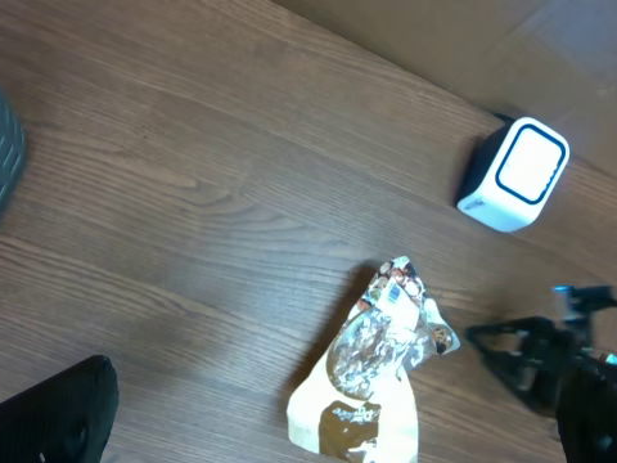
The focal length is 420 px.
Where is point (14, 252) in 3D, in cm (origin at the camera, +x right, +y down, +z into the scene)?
(-28.5, 2.1, 41.8)

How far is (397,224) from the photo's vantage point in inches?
20.60

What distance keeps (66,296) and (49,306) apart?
0.056 feet

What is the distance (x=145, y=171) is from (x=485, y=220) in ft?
1.382

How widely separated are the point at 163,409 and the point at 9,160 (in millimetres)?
271

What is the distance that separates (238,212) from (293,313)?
129 millimetres

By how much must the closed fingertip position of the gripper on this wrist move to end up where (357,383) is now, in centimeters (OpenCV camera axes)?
(4.5, 11.7, 31.7)

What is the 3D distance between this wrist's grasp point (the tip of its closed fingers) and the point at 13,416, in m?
0.058

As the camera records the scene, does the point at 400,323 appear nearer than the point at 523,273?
Yes

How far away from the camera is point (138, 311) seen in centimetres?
43.6

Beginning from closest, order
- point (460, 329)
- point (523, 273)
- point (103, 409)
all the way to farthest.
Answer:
point (103, 409), point (460, 329), point (523, 273)

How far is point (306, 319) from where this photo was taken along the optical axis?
0.476 metres

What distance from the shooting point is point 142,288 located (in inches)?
17.32

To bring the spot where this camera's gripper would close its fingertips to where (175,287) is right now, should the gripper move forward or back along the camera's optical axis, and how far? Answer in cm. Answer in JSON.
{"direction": "forward", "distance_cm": 35.3}

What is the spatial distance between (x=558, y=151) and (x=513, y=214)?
0.094 meters

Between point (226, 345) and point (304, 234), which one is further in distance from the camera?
point (304, 234)

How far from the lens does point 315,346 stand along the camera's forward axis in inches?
18.62

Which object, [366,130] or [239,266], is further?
[366,130]

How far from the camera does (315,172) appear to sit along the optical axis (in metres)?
0.508

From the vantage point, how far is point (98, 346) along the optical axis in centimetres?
42.2

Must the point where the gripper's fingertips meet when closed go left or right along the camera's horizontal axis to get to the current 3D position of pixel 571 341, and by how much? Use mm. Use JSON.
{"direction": "right", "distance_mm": 238}

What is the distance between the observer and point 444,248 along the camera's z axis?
533 millimetres

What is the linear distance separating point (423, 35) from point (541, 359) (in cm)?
39.0

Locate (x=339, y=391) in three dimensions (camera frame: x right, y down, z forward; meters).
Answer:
(0.032, 0.160, 0.415)

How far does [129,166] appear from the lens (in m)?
0.457

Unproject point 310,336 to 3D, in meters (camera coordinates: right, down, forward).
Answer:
(0.003, 0.119, 0.474)

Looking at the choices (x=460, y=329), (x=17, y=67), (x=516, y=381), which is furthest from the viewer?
(x=460, y=329)
